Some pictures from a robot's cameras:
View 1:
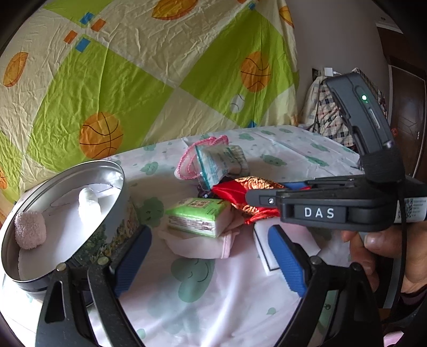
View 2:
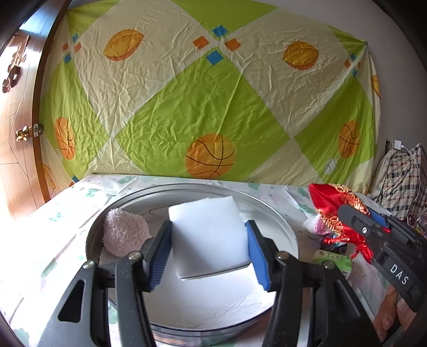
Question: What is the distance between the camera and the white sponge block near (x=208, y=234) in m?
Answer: approximately 0.108 m

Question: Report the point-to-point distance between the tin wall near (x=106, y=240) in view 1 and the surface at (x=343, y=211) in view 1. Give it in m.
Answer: approximately 0.182 m

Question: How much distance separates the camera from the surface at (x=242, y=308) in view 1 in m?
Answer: approximately 0.109 m

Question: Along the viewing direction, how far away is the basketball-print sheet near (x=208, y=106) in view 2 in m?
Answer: approximately 0.405 m

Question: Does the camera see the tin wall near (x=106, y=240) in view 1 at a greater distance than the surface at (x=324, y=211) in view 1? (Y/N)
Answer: Y

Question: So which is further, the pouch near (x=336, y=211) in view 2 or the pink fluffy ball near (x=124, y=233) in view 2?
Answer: the pink fluffy ball

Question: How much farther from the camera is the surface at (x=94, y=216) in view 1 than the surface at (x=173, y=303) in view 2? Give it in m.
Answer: 0.048 m

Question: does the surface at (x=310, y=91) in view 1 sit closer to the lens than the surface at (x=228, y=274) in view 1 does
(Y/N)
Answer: N

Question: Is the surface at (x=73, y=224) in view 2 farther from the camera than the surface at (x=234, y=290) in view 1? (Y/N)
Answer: Y

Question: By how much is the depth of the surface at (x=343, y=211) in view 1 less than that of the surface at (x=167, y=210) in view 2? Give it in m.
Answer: 0.244 m

